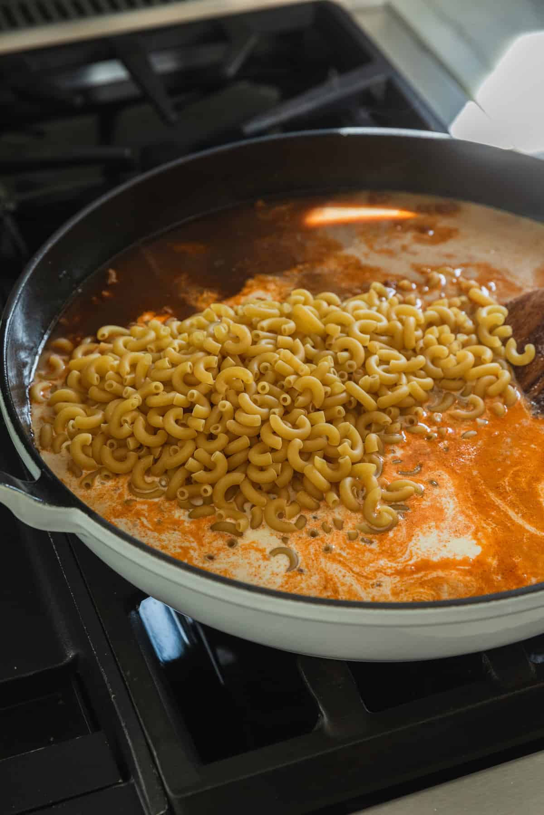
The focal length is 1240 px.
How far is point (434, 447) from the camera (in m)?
0.568
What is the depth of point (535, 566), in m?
0.531
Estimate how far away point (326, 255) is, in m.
0.660
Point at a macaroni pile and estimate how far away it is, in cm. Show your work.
Pixel: (275, 399)
Opposite edges: (42, 435), (531, 358)
Apparent size = sqrt((531 - 42)**2 + (435 - 358)**2) = 495 px
Real size ~ 22.5 cm
Distance from the camera = focal length * real size / apparent size = 1240 * 22.5 / 495 = 56.4 cm
